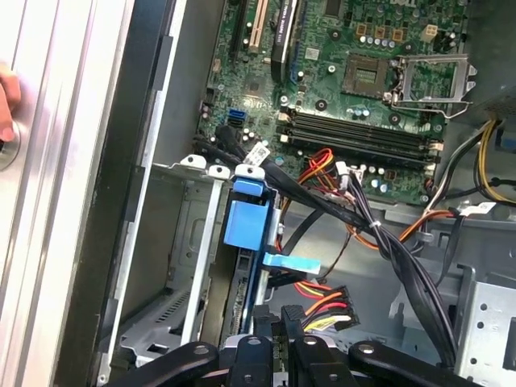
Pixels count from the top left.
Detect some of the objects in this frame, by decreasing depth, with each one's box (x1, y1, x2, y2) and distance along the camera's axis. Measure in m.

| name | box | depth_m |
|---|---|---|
| green motherboard | [198, 0, 466, 205] | 0.325 |
| black RAM slot | [229, 0, 249, 60] | 0.325 |
| black cable bundle | [443, 177, 516, 200] | 0.319 |
| metal CPU socket bracket | [384, 54, 477, 119] | 0.318 |
| black cable bundle | [427, 132, 483, 210] | 0.305 |
| black cable bundle | [281, 210, 324, 256] | 0.293 |
| black cable bundle | [435, 215, 467, 287] | 0.244 |
| black cable bundle | [197, 126, 456, 367] | 0.214 |
| perforated metal bracket | [120, 288, 190, 367] | 0.210 |
| perforated metal bracket | [180, 154, 207, 169] | 0.188 |
| perforated metal bracket | [208, 165, 231, 180] | 0.187 |
| blue plastic drive latch | [224, 178, 270, 252] | 0.186 |
| perforated metal bracket | [235, 164, 265, 181] | 0.186 |
| blue plastic drive latch | [263, 253, 321, 275] | 0.182 |
| perforated metal bracket | [456, 282, 516, 387] | 0.172 |

